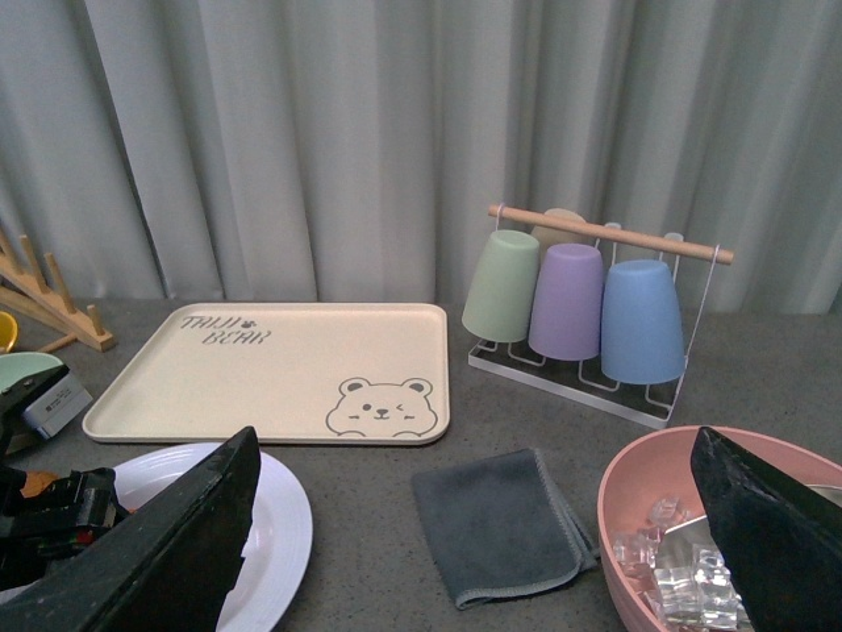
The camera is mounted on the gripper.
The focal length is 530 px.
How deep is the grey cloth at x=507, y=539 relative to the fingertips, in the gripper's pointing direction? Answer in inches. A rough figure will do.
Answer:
8 inches
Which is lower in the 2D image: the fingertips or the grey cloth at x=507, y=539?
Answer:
the grey cloth at x=507, y=539
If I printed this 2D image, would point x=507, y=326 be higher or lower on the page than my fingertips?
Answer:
higher
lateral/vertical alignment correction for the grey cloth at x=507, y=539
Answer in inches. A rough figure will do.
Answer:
2 inches to the right, 11 inches down
